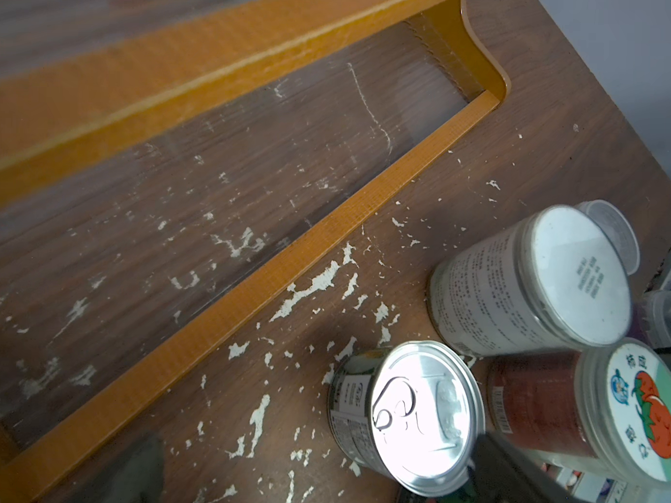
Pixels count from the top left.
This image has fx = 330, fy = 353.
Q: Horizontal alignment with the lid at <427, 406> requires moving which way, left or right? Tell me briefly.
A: The lid at <427, 406> lies to the gripper's right.
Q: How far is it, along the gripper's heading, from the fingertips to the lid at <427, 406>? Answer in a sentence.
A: The remaining forward travel before the fingers are even with the lid at <427, 406> is 67 mm.
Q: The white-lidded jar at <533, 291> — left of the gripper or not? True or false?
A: false
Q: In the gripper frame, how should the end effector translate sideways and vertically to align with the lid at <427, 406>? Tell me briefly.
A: The gripper should go 64 mm right and 61 mm down.
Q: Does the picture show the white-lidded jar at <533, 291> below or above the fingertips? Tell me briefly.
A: In the picture, the white-lidded jar at <533, 291> is above the fingertips.
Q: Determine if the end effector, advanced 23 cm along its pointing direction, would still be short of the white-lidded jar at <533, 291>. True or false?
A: false
